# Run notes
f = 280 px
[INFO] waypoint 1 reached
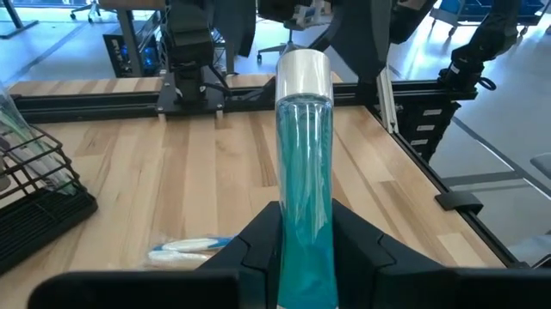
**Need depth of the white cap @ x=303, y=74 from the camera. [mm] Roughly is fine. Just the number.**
101

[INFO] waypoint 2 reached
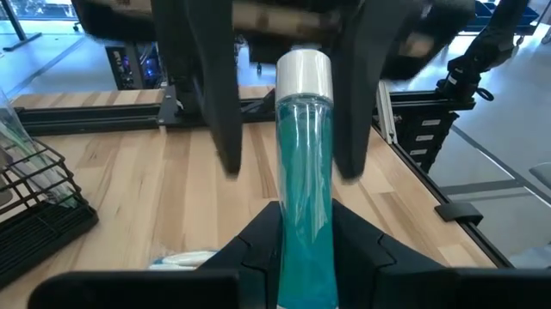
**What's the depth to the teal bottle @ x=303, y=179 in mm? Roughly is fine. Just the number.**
88

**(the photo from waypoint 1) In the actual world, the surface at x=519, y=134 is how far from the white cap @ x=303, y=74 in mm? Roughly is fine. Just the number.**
2782

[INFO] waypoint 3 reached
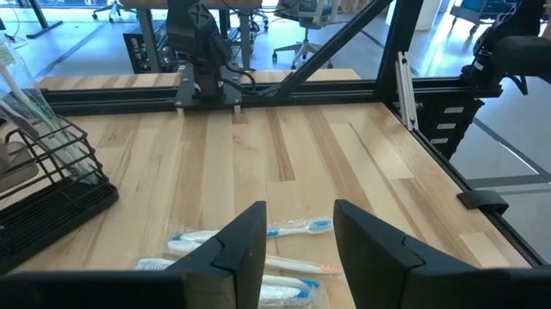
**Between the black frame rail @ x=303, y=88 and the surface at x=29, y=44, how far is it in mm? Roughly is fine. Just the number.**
3919

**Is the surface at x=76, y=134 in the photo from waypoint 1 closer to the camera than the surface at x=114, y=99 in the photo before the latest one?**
Yes.

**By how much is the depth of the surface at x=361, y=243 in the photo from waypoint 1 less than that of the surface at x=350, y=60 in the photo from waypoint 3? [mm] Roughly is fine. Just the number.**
2935

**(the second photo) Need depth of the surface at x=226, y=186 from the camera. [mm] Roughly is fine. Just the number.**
418

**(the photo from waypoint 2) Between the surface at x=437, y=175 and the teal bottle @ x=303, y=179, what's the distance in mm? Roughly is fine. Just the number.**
1993

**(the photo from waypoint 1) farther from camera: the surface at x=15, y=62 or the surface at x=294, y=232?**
surface at x=15, y=62

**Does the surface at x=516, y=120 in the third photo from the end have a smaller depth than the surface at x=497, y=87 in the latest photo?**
No.

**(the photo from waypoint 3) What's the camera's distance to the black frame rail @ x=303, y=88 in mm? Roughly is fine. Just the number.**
584

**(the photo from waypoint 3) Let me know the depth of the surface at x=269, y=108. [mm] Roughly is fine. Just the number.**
560

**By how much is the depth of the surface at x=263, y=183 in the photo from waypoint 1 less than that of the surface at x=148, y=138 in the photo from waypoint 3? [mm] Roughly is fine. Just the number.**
64

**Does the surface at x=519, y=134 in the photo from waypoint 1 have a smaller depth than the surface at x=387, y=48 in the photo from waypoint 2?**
No.

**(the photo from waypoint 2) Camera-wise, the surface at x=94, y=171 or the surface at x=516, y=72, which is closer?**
surface at x=94, y=171

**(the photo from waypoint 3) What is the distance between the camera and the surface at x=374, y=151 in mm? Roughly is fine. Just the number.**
459

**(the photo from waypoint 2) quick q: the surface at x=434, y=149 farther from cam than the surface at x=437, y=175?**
No.

